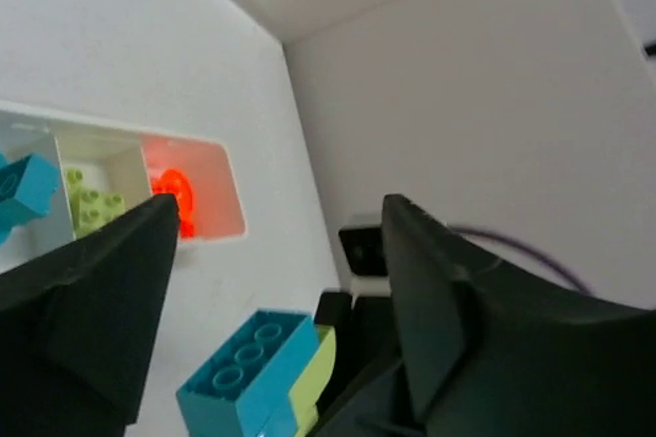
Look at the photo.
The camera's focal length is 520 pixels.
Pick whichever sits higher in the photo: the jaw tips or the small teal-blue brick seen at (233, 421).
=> the jaw tips
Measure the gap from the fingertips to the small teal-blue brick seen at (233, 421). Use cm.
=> 10.1
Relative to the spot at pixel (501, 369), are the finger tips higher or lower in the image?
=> higher
